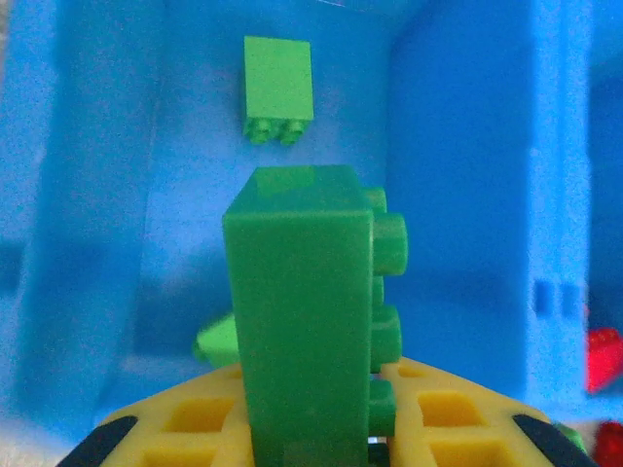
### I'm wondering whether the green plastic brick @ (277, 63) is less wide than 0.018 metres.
No

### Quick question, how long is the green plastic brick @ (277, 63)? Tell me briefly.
Estimated 0.047 metres.

